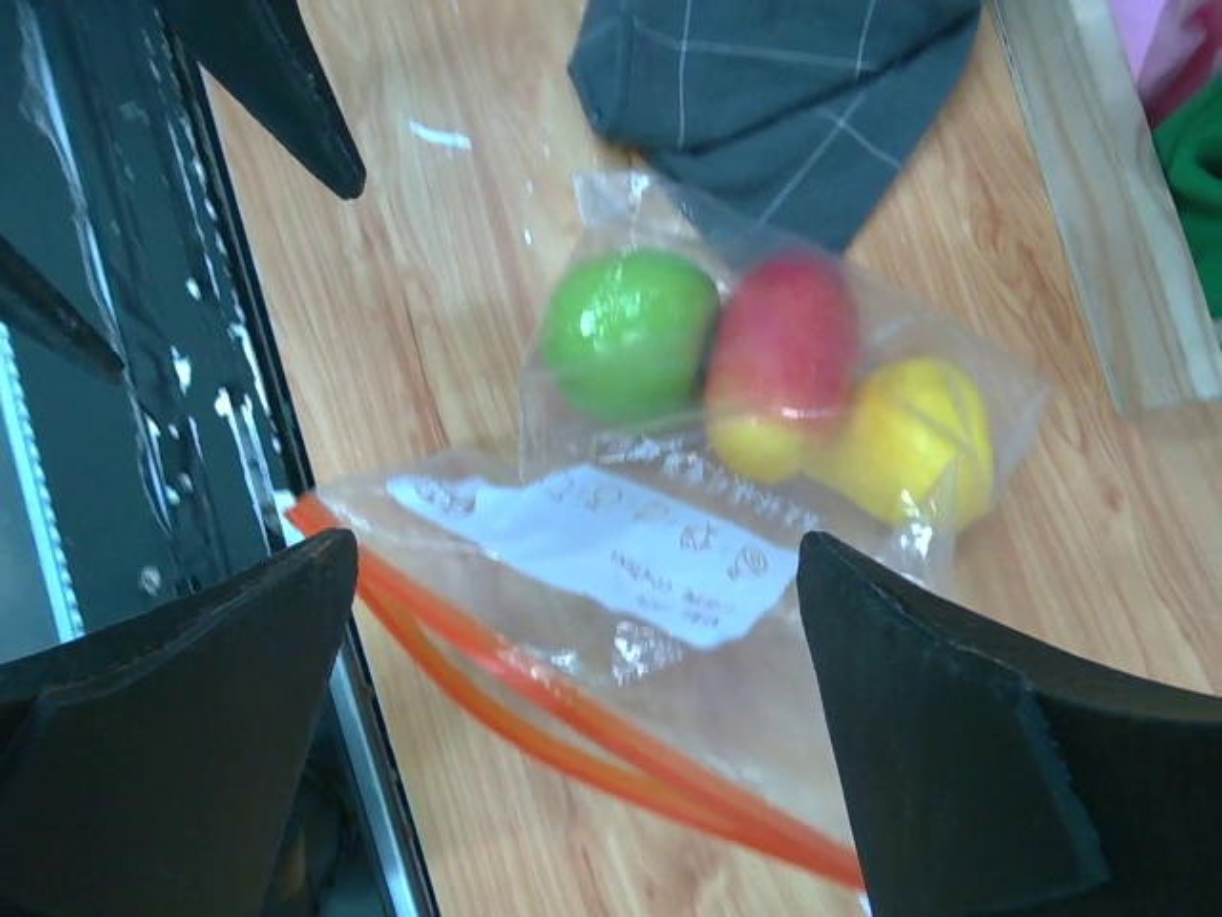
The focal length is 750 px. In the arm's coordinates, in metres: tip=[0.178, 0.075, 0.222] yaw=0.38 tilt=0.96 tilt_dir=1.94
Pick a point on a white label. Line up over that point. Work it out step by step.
White label: at (587, 533)
Going straight down, the gripper lands at: (579, 540)
Gap right in the image ≈ 0.002 m
Gap up in the image ≈ 0.001 m
Image right, in the arm's axes = (cos(yaw), sin(yaw)) = (cos(0.38), sin(0.38)) = (0.929, 0.371)
Image up, in the arm's axes = (-sin(yaw), cos(yaw)) = (-0.371, 0.929)
Move = gap right × image right + gap up × image up = 0.002 × (0.929, 0.371) + 0.001 × (-0.371, 0.929) = (0.001, 0.002) m
New position = tip + move = (0.178, 0.075) + (0.001, 0.002) = (0.179, 0.077) m
Length of the move = √(0.001² + 0.002²) = 0.002 m
Lined up already (within 0.02 m)? 0.002 < 0.02, so yes
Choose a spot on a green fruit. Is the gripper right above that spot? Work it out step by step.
Green fruit: at (631, 316)
Going straight down, the gripper lands at: (579, 540)
Gap right in the image ≈ 0.019 m
Gap up in the image ≈ 0.087 m
Image right, in the arm's axes = (cos(yaw), sin(yaw)) = (cos(0.38), sin(0.38)) = (0.929, 0.371)
Image up, in the arm's axes = (-sin(yaw), cos(yaw)) = (-0.371, 0.929)
Move = gap right × image right + gap up × image up = 0.019 × (0.929, 0.371) + 0.087 × (-0.371, 0.929) = (-0.015, 0.088) m
New position = tip + move = (0.178, 0.075) + (-0.015, 0.088) = (0.163, 0.163) m
Length of the move = √((-0.015)² + 0.088²) = 0.089 m
Lined up (within 0.02 m)? 0.089 ≥ 0.02, so no
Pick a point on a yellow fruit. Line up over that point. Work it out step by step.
Yellow fruit: at (913, 444)
Going straight down, the gripper lands at: (579, 540)
Gap right in the image ≈ 0.133 m
Gap up in the image ≈ 0.037 m
Image right, in the arm's axes = (cos(yaw), sin(yaw)) = (cos(0.38), sin(0.38)) = (0.929, 0.371)
Image up, in the arm's axes = (-sin(yaw), cos(yaw)) = (-0.371, 0.929)
Move = gap right × image right + gap up × image up = 0.133 × (0.929, 0.371) + 0.037 × (-0.371, 0.929) = (0.110, 0.084) m
New position = tip + move = (0.178, 0.075) + (0.110, 0.084) = (0.288, 0.159) m
Length of the move = √(0.110² + 0.084²) = 0.138 m
Lined up already (within 0.02 m)? 0.138 ≥ 0.02, so no
